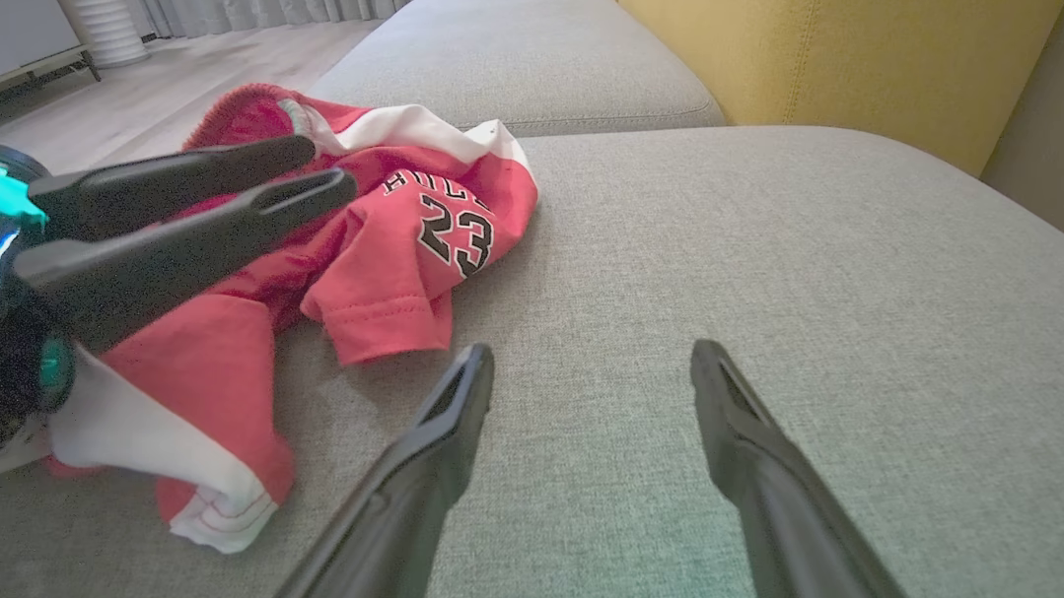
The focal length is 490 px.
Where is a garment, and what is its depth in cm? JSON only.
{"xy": [165, 414], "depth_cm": 12.9}
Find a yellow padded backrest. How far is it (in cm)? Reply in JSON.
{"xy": [862, 27], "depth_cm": 47.6}
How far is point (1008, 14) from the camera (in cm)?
47.3
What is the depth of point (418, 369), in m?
0.19
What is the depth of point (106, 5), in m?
2.26
